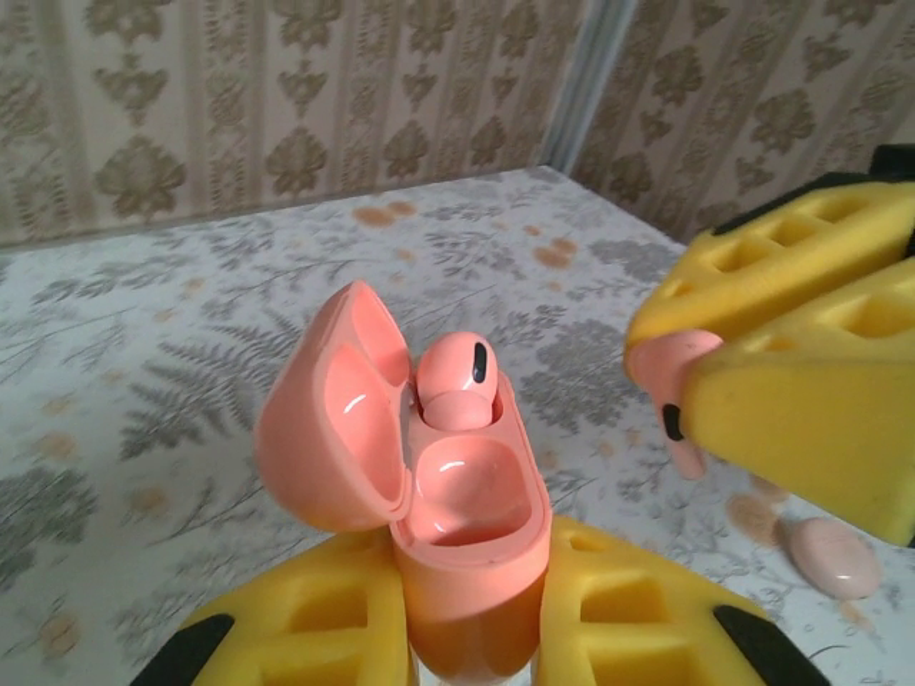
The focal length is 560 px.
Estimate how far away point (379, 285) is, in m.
0.455
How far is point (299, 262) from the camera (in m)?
0.451
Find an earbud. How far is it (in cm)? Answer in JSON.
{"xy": [459, 372], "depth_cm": 9.5}
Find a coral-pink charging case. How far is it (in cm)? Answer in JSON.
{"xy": [350, 458], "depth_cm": 6.1}
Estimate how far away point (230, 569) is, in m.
0.251
